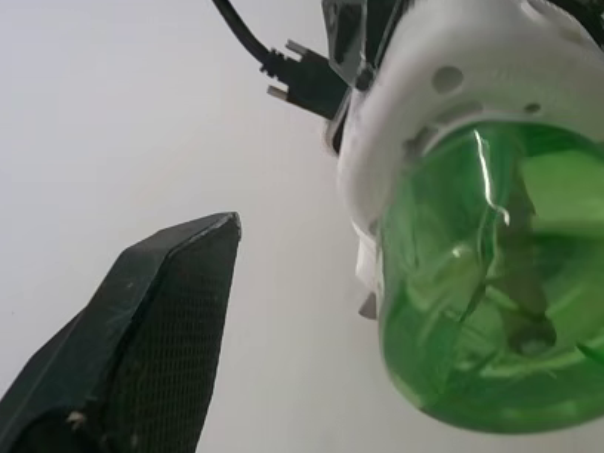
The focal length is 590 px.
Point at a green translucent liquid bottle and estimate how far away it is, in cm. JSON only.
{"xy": [541, 305], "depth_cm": 8.4}
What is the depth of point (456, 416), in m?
0.09
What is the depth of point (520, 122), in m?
0.11
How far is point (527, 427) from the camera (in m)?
0.09
